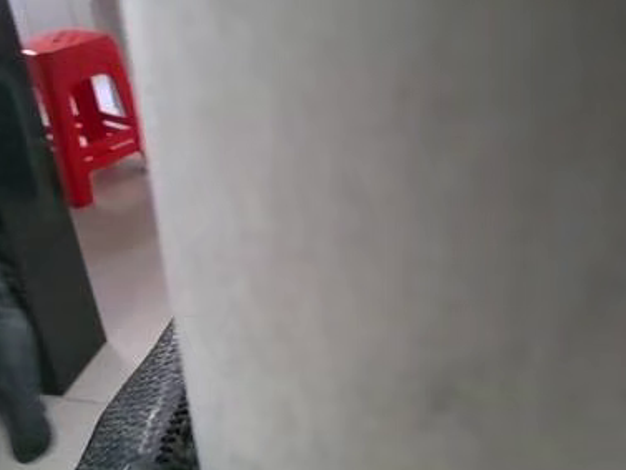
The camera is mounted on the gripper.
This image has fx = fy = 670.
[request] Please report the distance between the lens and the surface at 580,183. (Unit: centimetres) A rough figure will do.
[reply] 5
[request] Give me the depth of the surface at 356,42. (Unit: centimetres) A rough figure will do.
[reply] 4
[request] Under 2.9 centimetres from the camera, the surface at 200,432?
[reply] No
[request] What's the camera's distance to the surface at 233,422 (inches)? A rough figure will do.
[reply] 2
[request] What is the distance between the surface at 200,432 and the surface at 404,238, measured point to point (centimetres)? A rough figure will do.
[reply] 3
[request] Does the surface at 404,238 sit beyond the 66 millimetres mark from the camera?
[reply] No
